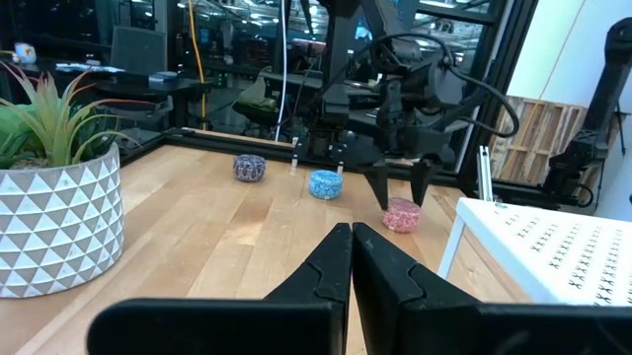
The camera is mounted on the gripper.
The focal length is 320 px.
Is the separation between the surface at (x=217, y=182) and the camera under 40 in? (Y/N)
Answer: Y
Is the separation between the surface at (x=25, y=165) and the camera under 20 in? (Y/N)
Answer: Y
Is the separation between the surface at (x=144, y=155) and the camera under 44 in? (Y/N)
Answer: Y
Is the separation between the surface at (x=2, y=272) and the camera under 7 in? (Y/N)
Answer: N
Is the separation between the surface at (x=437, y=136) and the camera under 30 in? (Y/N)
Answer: Y
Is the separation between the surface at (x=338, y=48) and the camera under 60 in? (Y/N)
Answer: Y
